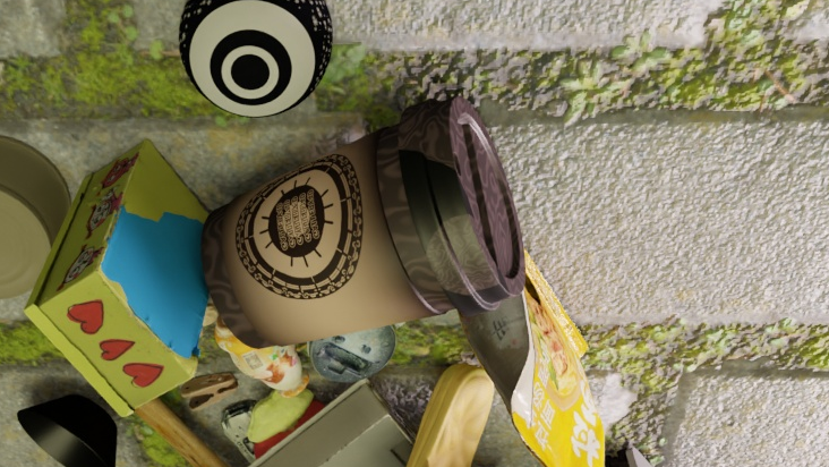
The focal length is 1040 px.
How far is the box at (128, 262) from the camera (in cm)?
84.1
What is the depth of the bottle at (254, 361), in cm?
100.1
